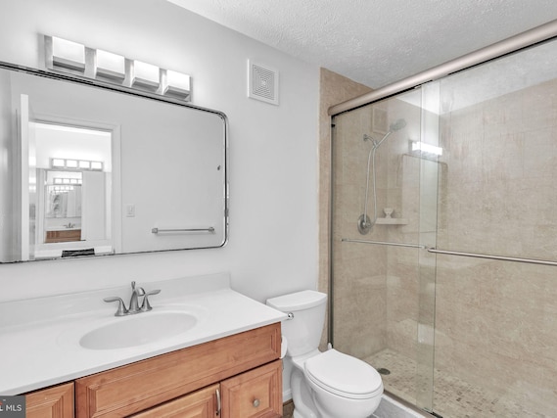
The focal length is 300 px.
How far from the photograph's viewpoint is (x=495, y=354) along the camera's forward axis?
191cm

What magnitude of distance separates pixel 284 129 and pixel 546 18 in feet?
5.15

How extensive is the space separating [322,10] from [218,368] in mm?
1795

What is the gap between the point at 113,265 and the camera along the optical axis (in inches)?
55.8

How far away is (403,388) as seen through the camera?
1.94 m

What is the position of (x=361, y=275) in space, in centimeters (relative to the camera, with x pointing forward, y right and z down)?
(229, 62, 50)

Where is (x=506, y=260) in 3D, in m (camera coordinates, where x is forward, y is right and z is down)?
(1.77, 1.30, 0.30)

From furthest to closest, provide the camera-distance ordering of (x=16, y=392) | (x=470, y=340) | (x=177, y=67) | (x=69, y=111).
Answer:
(x=470, y=340)
(x=177, y=67)
(x=69, y=111)
(x=16, y=392)

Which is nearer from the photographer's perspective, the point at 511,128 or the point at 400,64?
the point at 511,128

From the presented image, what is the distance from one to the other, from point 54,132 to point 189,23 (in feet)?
2.96

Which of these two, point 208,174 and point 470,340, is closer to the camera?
point 208,174

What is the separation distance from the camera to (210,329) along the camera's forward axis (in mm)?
1181

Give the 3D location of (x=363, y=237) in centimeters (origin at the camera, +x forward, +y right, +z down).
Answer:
(224, 62, 21)

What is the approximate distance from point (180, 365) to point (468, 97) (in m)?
1.96

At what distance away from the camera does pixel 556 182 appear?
4.93ft

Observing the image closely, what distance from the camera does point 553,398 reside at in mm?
1640

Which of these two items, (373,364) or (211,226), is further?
(373,364)

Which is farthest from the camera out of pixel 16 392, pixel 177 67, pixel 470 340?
pixel 470 340

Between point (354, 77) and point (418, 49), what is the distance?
52cm

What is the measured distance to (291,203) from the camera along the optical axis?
209cm

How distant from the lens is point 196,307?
1436 mm

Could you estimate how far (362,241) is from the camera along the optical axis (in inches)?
88.4

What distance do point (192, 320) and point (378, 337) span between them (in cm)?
146
